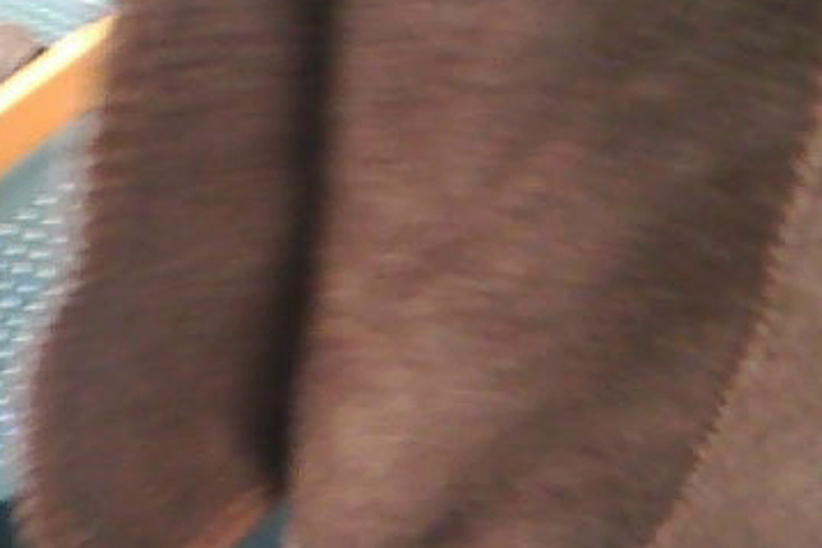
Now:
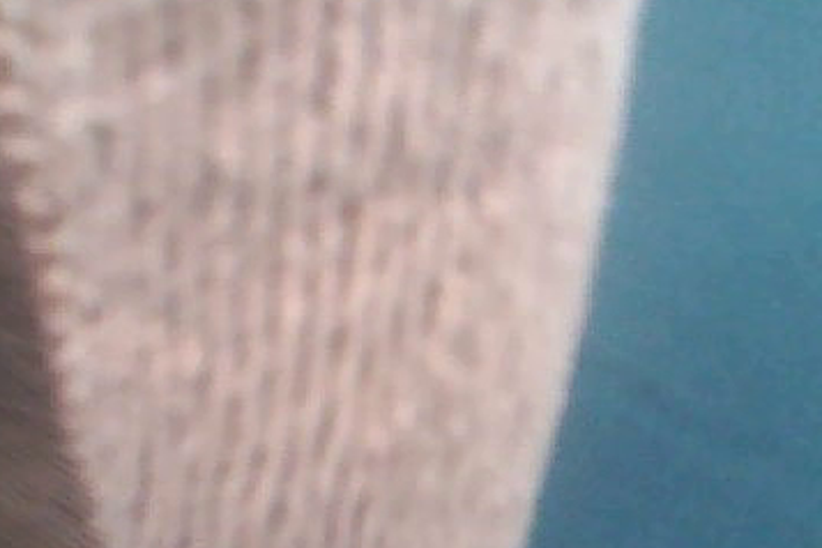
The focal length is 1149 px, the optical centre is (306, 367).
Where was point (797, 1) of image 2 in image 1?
out of view
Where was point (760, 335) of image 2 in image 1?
out of view
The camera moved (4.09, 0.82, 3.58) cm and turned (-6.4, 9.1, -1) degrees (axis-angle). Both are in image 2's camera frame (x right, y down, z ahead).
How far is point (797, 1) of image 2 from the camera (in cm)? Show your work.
Match in image 1: out of view, so can't triangulate
Depth by eye: about 59.2 cm
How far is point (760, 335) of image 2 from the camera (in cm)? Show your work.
Match in image 1: out of view, so can't triangulate
Depth by eye: about 47.4 cm
